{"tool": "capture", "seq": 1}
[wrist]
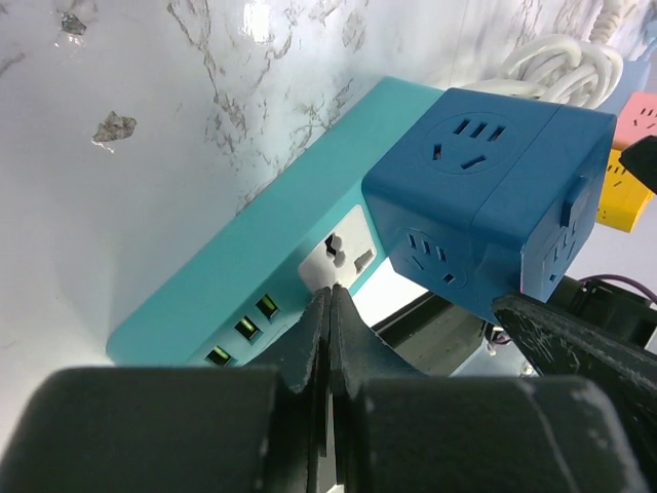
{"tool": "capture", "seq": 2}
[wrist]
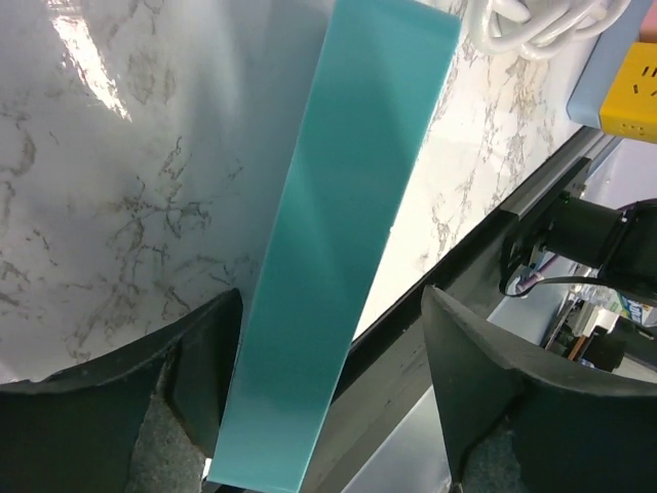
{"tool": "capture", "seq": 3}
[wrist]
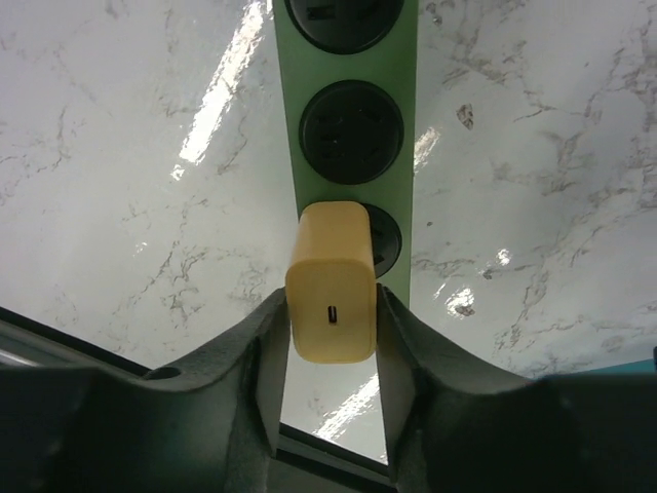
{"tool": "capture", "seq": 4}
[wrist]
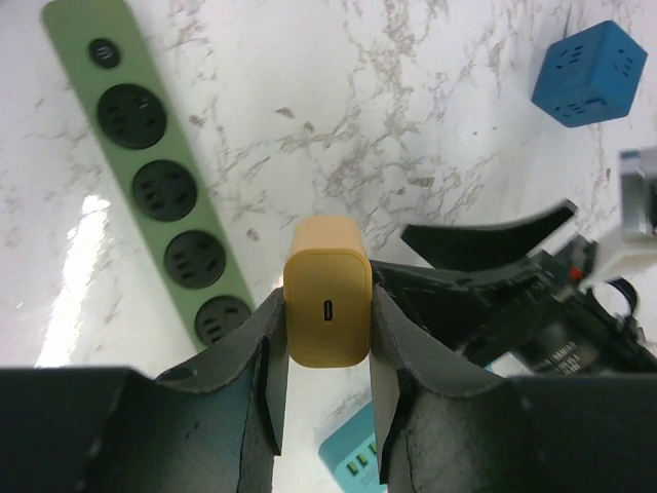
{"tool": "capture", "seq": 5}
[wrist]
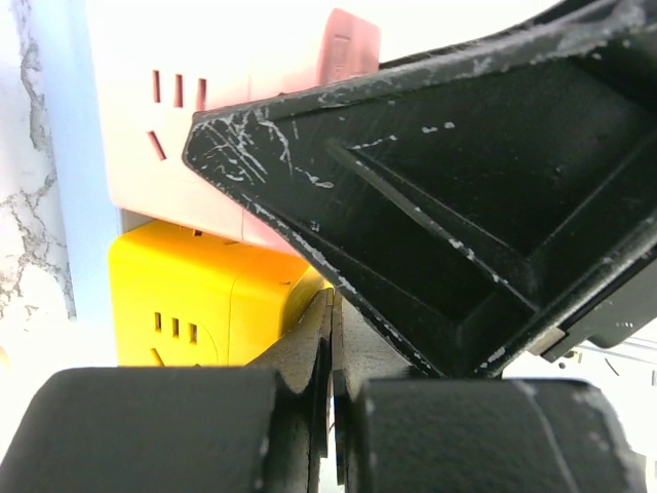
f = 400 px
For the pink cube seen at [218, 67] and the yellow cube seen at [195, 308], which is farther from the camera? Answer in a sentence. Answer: The yellow cube is farther.
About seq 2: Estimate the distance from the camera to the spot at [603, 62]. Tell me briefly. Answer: Looks like 33.2 cm.
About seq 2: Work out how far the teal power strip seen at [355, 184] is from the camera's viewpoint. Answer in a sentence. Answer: The depth is 10.6 cm.
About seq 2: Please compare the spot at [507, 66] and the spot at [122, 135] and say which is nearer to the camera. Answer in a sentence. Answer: The spot at [122, 135] sits closer.
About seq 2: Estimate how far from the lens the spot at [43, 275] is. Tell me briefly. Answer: Approximately 10.1 cm.
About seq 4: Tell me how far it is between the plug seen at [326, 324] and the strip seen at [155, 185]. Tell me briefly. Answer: Best guess: 15.7 cm.
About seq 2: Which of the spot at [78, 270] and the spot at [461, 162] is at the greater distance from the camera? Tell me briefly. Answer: The spot at [461, 162], I'd say.
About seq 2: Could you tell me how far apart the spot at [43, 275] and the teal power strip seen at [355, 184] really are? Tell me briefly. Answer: roughly 8.3 cm
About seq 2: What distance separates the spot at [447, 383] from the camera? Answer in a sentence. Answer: It's roughly 11.7 cm from the lens.
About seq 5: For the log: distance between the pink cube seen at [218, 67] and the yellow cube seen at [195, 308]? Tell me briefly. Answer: 6.4 cm
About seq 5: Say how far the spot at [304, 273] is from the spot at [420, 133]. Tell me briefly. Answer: 5.4 cm or so.
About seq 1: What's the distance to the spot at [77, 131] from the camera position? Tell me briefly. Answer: Around 9.9 cm.
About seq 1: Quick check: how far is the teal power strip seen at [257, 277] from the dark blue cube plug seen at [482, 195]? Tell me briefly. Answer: About 7.3 cm apart.
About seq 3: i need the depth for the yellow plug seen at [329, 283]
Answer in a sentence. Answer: I'd say 12.4 cm.
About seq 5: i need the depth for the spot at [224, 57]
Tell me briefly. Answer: Approximately 8.5 cm.
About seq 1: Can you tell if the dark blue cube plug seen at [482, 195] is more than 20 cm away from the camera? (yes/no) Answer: No
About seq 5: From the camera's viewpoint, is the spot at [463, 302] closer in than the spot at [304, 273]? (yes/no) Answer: Yes
